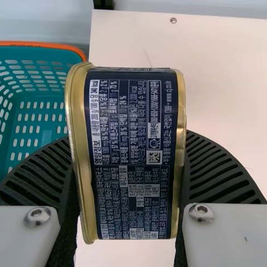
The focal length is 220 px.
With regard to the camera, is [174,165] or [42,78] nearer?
[174,165]

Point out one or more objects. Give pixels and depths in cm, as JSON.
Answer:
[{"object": "orange-rimmed basket", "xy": [25, 43], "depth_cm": 48.1}, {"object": "can", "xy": [130, 150], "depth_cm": 9.4}]

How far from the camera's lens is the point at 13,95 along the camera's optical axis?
608mm

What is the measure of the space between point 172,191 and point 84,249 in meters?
0.28

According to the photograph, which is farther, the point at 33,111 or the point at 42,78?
the point at 33,111

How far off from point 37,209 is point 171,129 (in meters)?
0.06

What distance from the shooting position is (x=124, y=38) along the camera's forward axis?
436 millimetres

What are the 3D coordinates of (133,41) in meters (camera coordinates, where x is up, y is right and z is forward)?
(0.186, 0.001, 0.435)

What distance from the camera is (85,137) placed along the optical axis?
0.09 metres

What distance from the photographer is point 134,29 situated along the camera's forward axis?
444 mm

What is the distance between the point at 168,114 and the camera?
89 millimetres

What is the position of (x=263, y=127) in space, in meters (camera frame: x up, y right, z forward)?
(0.011, 0.244, 0.392)

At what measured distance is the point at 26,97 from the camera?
62.5 cm

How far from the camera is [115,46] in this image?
0.43 m

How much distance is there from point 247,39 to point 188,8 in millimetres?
151

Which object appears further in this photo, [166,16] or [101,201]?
[166,16]

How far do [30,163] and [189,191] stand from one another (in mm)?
69

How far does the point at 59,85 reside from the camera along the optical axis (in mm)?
590
